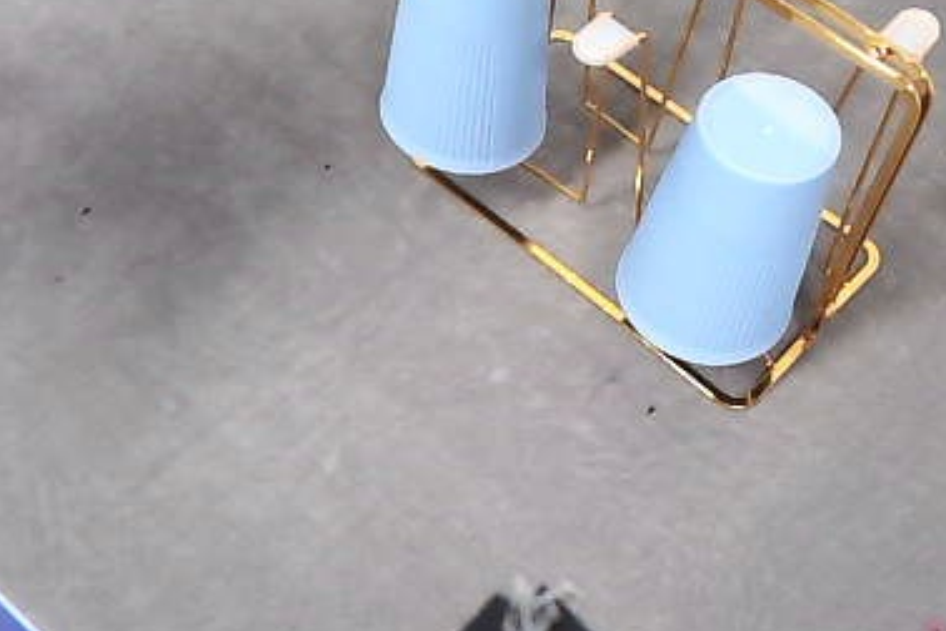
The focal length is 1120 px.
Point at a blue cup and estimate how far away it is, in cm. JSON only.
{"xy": [469, 61], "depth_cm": 47.7}
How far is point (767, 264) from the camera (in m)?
0.446
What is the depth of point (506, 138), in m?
0.516
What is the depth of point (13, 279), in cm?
54.3
